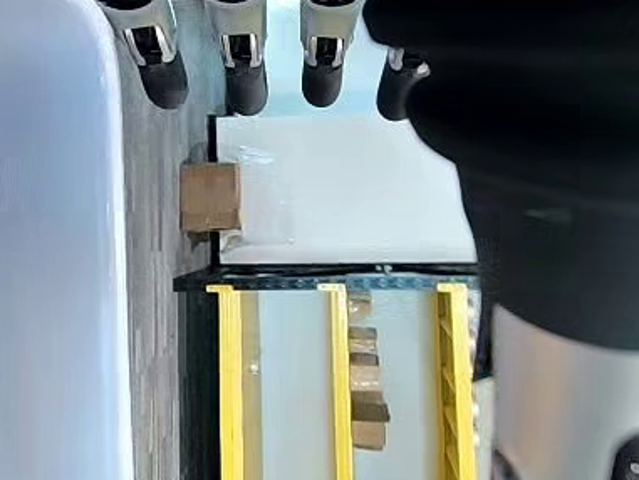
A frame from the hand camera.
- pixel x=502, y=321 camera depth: 0.075 meters
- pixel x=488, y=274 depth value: 0.074 meters
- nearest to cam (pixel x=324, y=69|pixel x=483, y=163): pixel x=483, y=163
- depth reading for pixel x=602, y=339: 0.065 meters
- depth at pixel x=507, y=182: 0.064 meters
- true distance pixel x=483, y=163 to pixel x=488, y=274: 0.017 meters
